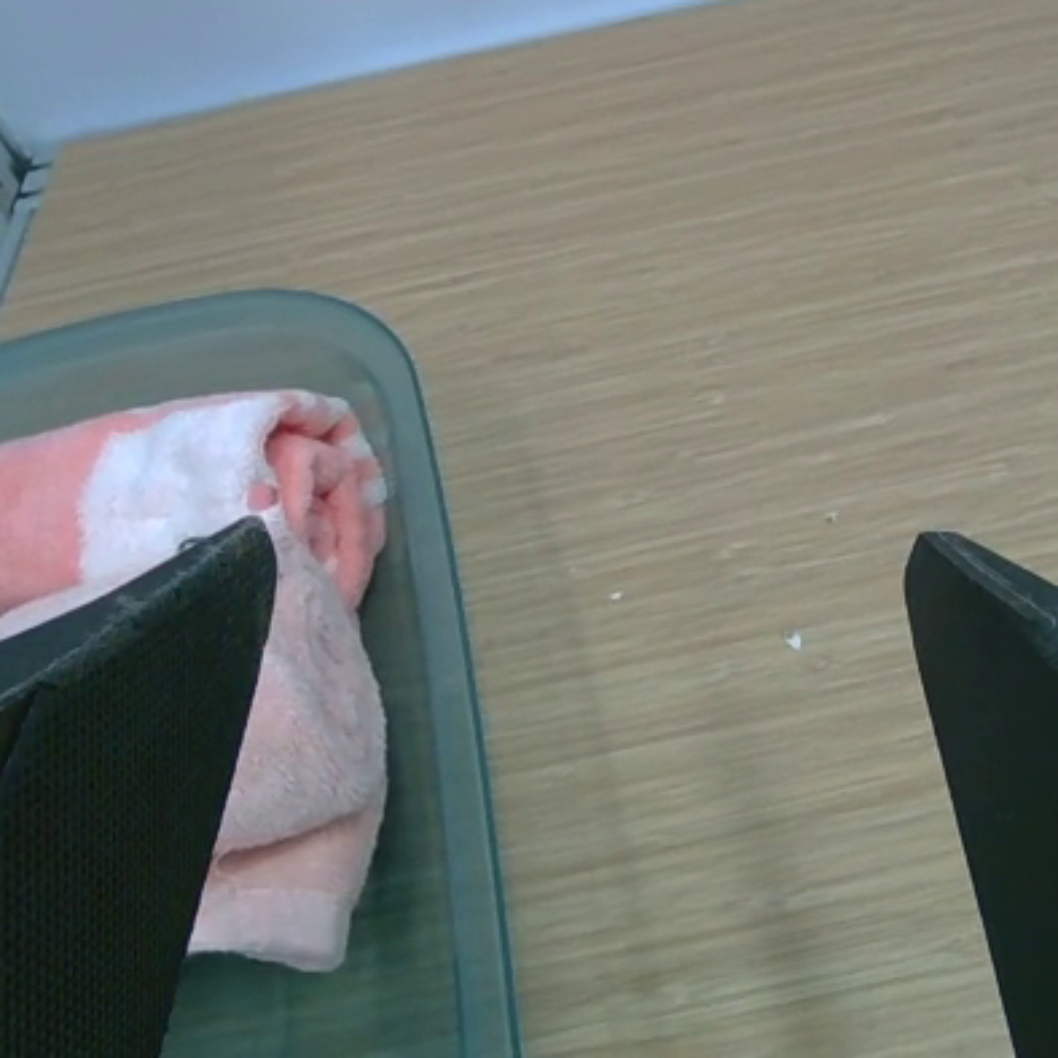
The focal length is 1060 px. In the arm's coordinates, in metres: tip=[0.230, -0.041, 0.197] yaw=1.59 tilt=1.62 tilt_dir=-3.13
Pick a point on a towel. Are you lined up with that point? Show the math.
Towel: at (95, 500)
Going straight down, the gripper lands at: (715, 951)
Error right in the picture ~ -0.192 m
Error up in the picture ~ 0.129 m
Picture right, in the arm's axes = (cos(yaw), sin(yaw)) = (cos(1.59), sin(1.59)) = (-0.019, 1.000)
Picture up, in the arm's axes = (-sin(yaw), cos(yaw)) = (-1.000, -0.019)
Move = error right * picture right + error up * picture up = -0.192 * (-0.019, 1.000) + 0.129 * (-1.000, -0.019) = (-0.125, -0.194) m
Goal = tip + move = (0.230, -0.041) + (-0.125, -0.194) = (0.105, -0.235) m
Distance to move = sqrt((-0.125)**2 + (-0.194)**2) = 0.231 m
Lined up (within 0.02 m)? 0.231 >= 0.02, so no
